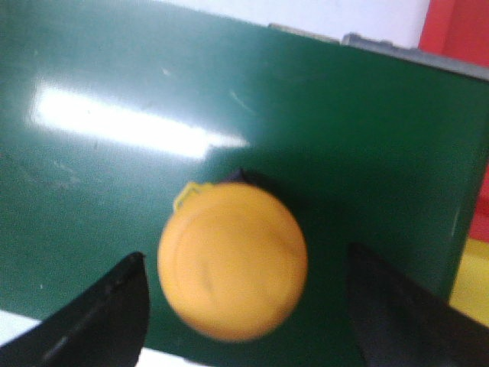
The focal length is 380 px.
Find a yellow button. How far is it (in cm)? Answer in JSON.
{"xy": [233, 261], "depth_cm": 9.5}
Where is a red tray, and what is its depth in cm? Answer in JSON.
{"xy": [458, 31], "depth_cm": 22.9}
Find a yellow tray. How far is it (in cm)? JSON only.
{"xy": [470, 287], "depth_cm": 23.4}
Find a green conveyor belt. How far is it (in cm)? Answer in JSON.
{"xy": [115, 92], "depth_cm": 16.7}
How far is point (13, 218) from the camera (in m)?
0.169
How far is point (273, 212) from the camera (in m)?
0.103
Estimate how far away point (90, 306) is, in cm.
8.2
